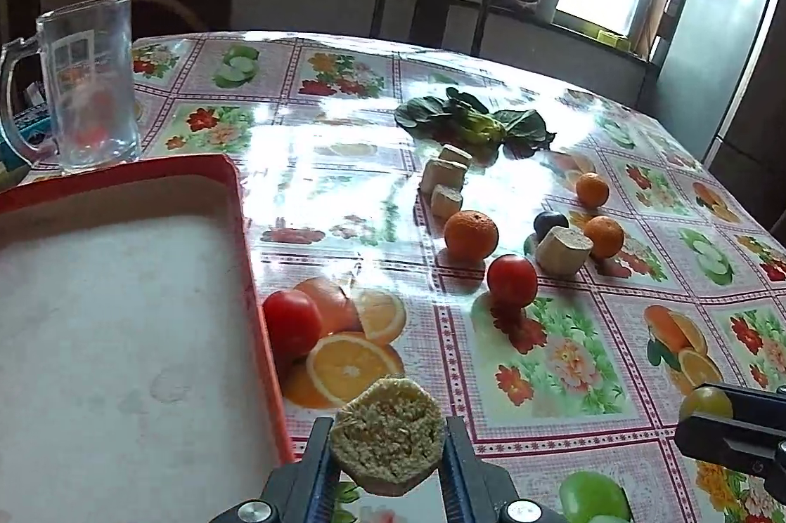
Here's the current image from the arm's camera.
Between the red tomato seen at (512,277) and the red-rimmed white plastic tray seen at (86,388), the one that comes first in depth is the red-rimmed white plastic tray.
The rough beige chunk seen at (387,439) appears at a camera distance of 9.6 cm.
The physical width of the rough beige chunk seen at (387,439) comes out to 2.7 cm.
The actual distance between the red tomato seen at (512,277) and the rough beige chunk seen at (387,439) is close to 17.5 cm.
